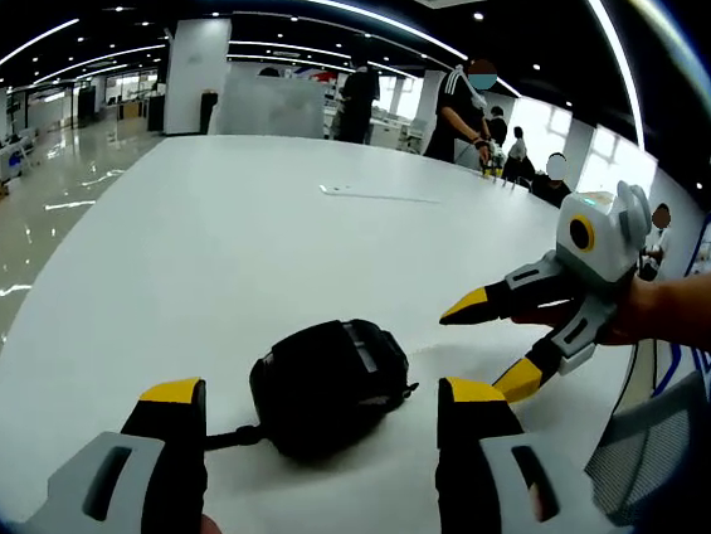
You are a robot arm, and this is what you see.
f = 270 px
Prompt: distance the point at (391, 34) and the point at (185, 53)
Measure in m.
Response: 3.89

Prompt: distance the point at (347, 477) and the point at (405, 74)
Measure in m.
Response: 7.20

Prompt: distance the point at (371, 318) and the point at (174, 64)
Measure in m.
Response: 5.08

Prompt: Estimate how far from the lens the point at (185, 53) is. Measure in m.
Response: 2.63

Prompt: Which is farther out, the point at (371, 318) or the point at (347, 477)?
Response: point at (371, 318)

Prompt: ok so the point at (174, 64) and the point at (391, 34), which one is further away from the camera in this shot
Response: point at (391, 34)

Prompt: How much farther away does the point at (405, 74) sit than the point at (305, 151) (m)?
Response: 4.47

